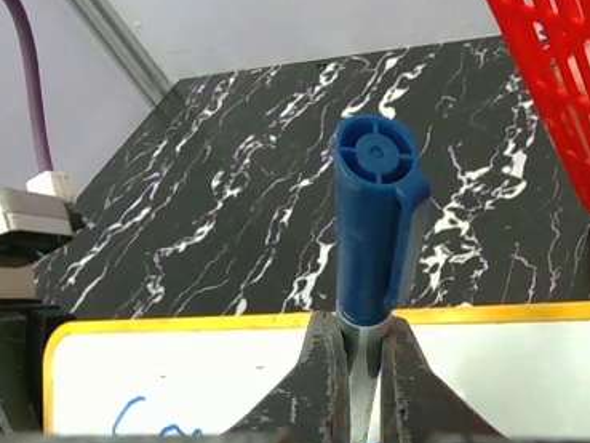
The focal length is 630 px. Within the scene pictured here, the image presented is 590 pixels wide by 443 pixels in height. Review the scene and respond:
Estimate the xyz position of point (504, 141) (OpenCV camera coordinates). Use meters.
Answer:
(0.165, -0.063, 0.480)

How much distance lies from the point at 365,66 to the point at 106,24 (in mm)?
358

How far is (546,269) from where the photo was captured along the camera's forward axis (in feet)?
1.24

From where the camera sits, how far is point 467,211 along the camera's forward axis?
0.45 m

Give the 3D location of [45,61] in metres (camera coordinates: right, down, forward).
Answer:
(-0.291, -0.187, 0.790)

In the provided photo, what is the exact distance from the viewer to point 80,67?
822 mm

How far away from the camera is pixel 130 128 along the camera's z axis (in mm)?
870

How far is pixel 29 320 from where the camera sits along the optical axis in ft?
1.11

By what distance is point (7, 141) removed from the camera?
2.482 ft

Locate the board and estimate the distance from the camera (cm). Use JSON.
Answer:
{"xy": [579, 375], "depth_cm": 17.8}

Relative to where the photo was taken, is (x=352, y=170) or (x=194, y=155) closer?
(x=352, y=170)

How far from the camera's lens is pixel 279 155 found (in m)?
0.63

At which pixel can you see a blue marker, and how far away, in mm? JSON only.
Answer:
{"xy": [374, 216], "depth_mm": 92}

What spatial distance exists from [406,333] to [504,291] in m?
0.28

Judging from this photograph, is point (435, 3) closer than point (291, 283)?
No

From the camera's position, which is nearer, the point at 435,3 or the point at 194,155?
the point at 435,3

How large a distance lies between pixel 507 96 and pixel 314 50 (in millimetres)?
277

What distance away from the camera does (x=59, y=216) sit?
0.33 m

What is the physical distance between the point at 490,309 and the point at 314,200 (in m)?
0.35
